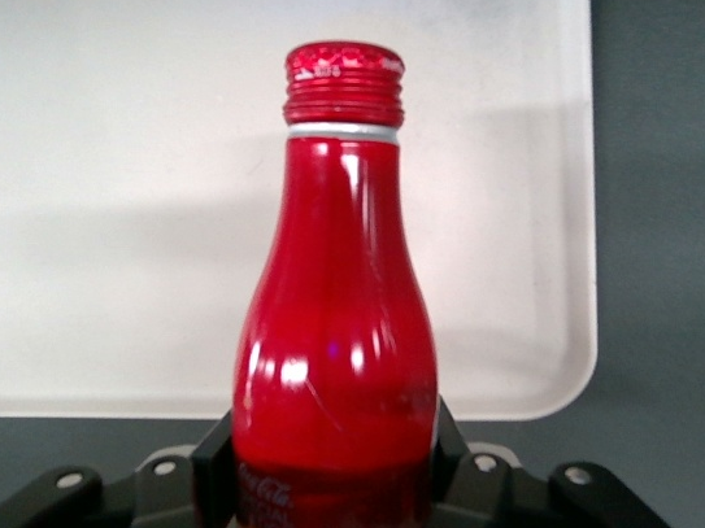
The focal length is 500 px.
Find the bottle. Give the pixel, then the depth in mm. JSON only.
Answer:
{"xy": [334, 322], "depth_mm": 104}

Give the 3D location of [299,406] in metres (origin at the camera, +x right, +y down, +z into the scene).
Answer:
(-0.011, 0.029, 0.104)

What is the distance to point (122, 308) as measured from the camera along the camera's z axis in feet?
0.857

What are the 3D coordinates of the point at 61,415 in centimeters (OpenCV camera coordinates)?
(-16.5, 8.6, 28.9)

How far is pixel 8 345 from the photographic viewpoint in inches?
11.13

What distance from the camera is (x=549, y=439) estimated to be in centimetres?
23.7

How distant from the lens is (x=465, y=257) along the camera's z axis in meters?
0.221

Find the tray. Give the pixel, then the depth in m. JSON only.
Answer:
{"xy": [101, 192], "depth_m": 0.247}

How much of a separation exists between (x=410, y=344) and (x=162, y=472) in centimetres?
5.8

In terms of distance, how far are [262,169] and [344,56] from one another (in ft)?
0.426

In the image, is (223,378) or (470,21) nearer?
(470,21)

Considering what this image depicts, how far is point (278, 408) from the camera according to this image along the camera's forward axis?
10.6 centimetres

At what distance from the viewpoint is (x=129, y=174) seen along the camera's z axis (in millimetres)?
242

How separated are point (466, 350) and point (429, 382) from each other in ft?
0.409

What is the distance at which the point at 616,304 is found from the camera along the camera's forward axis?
0.215 meters

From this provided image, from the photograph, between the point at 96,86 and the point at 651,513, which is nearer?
the point at 651,513

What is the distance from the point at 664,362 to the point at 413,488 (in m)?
0.161

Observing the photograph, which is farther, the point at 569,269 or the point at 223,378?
the point at 223,378

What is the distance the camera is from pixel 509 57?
7.76 inches
